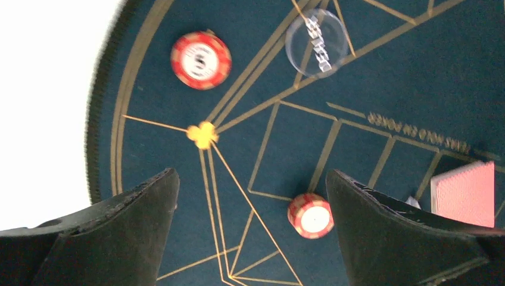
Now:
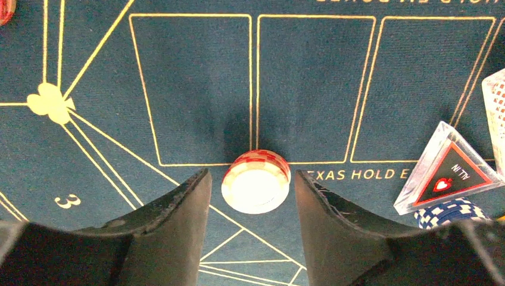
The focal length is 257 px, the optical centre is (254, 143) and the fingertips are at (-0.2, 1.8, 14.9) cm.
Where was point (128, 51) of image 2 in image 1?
[267, 119]
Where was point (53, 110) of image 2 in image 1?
[201, 139]
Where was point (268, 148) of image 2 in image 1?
[318, 193]
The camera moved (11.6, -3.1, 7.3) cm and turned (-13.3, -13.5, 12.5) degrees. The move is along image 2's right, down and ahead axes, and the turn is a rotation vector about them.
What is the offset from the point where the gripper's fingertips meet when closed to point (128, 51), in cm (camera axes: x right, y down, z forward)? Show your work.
In image 1: (267, 119)
Lens distortion: small
With the camera's turn undone = (267, 119) rotated by (13.3, 13.5, -12.5) degrees = (319, 45)
Parallax in x = 319 − 128 = 191 px
Pixels from centre = 319 − 254 = 65 px
Depth = (focal length × move right − pixels from centre × move ahead) / parallax = (257 × 11.6 − 65 × 7.3) / 191 = (2981.2 − 474.5) / 191 = 2506.7 / 191 = 13.1 cm
Right of the camera = (x − centre x) × depth / focal length = (128 − 254) × 13.1 / 257 = -6.4 cm
Down from the camera = (y − centre y) × depth / focal length = (51 − 143) × 13.1 / 257 = -4.7 cm
Offset = (right, down, depth) − fingertips = (-6.4, -4.7, 13.1) − (-0.2, 1.8, 14.9) = (-6.2, -6.5, -1.8) cm
Between the fingers? no
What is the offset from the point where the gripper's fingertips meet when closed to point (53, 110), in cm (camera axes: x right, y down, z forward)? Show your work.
In image 1: (201, 139)
Lens distortion: small
With the camera's turn undone = (201, 139) rotated by (13.3, 13.5, -12.5) degrees = (255, 84)
Parallax in x = 255 − 53 = 202 px
Pixels from centre = 255 − 254 = 1 px
Depth = (focal length × move right − pixels from centre × move ahead) / parallax = (257 × 11.6 − 1 × 7.3) / 202 = (2981.2 − 7.3) / 202 = 2973.9 / 202 = 14.7 cm
Right of the camera ≈ -11.7 cm
Down from the camera ≈ -1.9 cm
Offset = (right, down, depth) − fingertips = (-11.7, -1.9, 14.7) − (-0.2, 1.8, 14.9) = (-11.5, -3.7, -0.2) cm
Between the fingers? no
